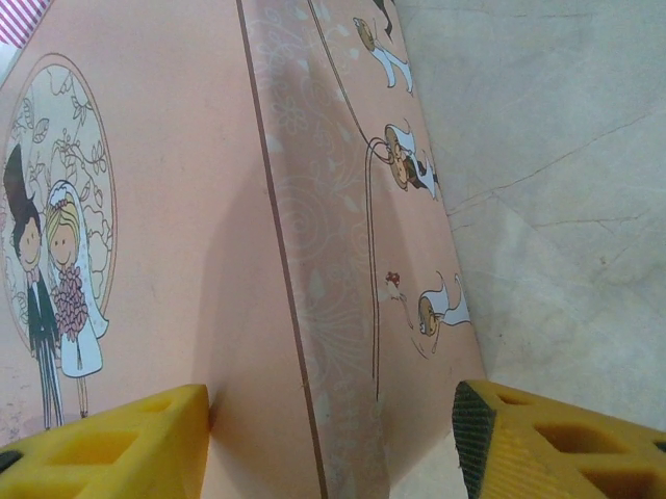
Query: Next: depth of the point at (93, 286) minus depth of the point at (372, 211). Answer in m. No need to be exact.
Result: 0.03 meters
